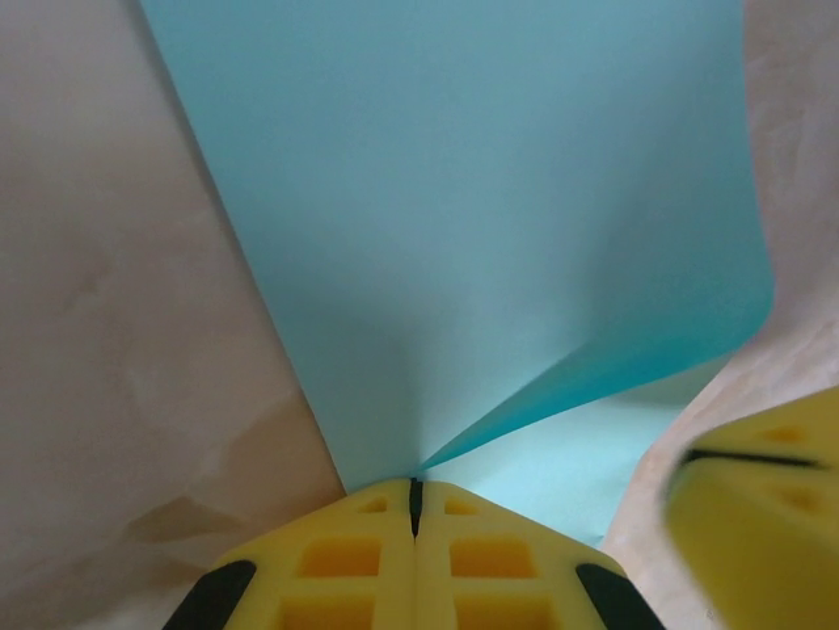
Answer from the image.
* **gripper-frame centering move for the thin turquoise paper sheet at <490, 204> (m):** right: 0.012, up: 0.053
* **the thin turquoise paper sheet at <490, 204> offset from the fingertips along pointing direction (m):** 0.011
